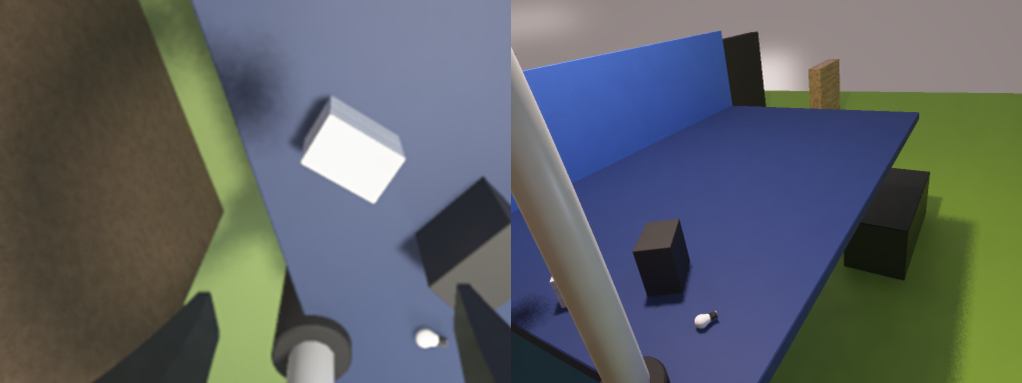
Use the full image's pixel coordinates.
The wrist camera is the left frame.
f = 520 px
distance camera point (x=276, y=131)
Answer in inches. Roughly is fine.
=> 19in
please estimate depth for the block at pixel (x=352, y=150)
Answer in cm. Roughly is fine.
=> 42cm
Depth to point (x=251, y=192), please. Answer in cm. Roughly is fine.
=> 136cm
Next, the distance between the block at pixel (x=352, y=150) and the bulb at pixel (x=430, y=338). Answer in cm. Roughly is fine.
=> 25cm
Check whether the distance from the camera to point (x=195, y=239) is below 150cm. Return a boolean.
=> true
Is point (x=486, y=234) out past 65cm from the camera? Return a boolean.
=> false
